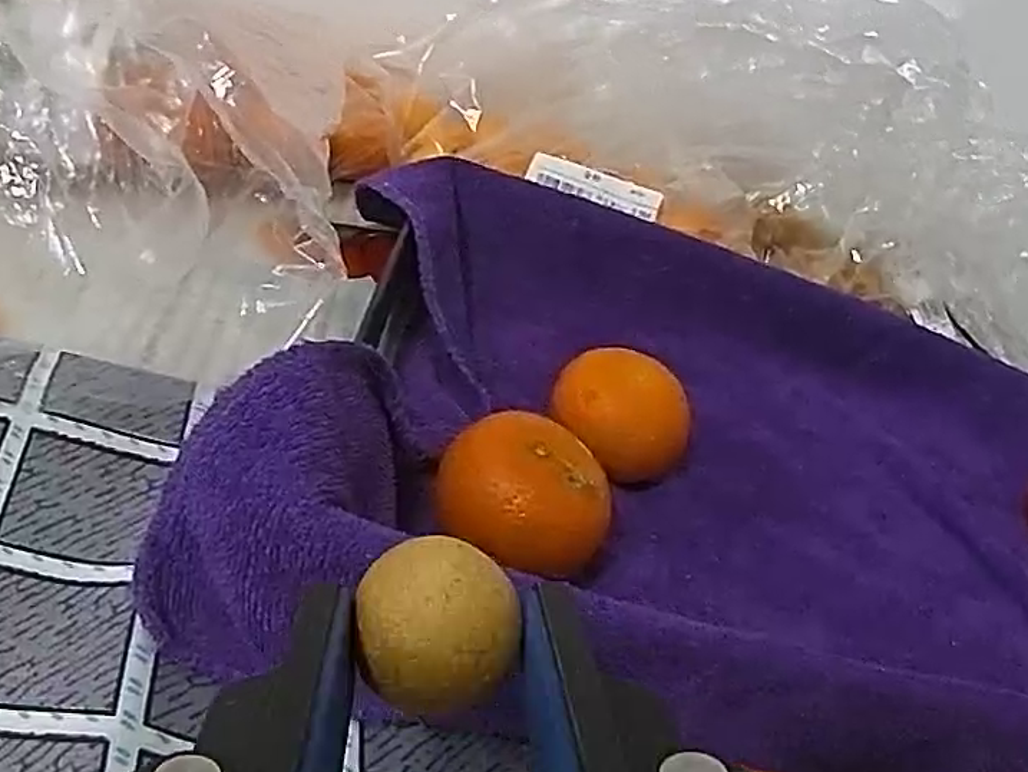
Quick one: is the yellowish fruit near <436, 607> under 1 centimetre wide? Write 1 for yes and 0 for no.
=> 0
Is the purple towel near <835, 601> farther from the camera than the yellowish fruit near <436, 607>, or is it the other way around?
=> The purple towel is the more distant one.
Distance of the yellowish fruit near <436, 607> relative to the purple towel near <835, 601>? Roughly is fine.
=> Around 6 inches, point to point.
